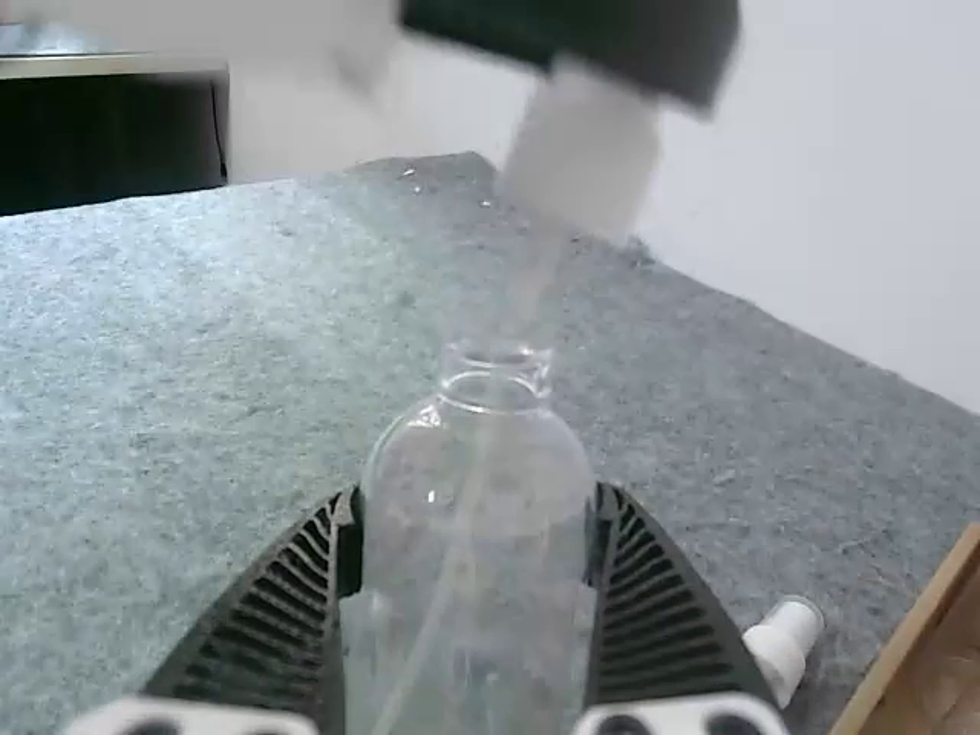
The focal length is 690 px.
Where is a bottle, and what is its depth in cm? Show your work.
Position in the image: (470, 616)
Endpoints: (365, 538), (585, 538)
Apparent size = 585 - 365 = 220 px
Real size: about 3.8 cm
Distance from the camera = focal length * real size / apparent size = 690 * 3.8 / 220 = 11.9 cm
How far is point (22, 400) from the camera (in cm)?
31.0
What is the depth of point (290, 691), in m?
0.080
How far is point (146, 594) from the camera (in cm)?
23.8
